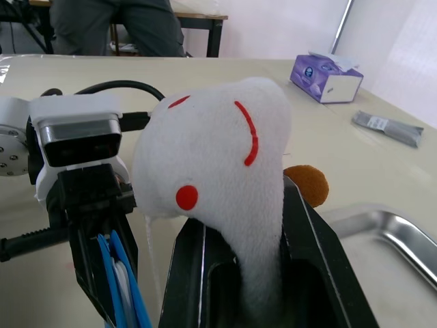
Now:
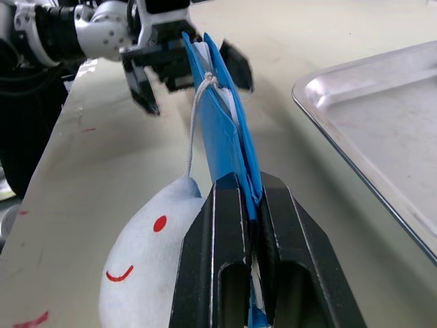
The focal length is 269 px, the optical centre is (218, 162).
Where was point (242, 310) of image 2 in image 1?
on the gripper
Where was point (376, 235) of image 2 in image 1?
out of view
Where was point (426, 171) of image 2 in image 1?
out of view
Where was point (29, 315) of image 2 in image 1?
out of view
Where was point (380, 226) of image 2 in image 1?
out of view
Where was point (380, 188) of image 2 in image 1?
out of view
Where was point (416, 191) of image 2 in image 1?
out of view
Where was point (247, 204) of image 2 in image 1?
on the gripper
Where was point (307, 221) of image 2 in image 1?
on the gripper
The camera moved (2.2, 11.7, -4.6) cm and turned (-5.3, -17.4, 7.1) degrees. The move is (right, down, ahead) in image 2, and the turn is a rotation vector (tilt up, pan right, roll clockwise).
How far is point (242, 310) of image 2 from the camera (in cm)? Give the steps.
Match in image 1: it moves with the camera, so can't triangulate
Depth by eye ≈ 6.2 cm
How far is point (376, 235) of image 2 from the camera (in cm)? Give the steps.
Match in image 1: out of view, so can't triangulate
Depth by eye ≈ 16.3 cm
